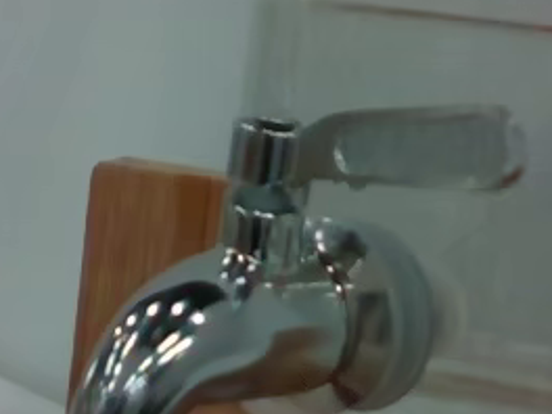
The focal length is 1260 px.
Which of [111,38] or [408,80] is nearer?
[408,80]

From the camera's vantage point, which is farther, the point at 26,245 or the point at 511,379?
the point at 26,245

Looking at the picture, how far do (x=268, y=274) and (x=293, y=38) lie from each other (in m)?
0.049

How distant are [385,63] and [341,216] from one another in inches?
1.06

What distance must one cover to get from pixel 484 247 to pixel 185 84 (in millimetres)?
304

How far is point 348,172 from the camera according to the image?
0.187 meters

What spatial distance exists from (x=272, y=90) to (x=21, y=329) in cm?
37.8

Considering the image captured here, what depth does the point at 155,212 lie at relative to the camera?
282mm

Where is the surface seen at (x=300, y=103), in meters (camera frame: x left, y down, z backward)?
(-0.004, -0.019, -0.227)

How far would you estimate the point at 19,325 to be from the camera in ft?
1.920

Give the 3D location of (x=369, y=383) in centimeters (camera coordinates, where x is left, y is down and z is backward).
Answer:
(-1.6, 2.9, -21.0)

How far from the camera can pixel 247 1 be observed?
1.574 ft

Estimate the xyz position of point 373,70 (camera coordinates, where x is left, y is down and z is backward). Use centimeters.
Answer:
(-1.6, -2.3, -21.6)

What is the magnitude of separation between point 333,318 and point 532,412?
0.136 feet

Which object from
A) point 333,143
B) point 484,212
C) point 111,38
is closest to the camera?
point 333,143

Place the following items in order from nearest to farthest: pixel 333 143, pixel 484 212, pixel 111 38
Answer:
pixel 333 143, pixel 484 212, pixel 111 38

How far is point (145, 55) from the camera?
0.516 metres

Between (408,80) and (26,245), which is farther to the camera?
(26,245)

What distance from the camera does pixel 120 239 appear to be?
285mm

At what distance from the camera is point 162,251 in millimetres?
281

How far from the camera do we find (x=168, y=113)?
0.511 metres

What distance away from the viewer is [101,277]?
28.7cm

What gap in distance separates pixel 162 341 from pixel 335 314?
0.097ft
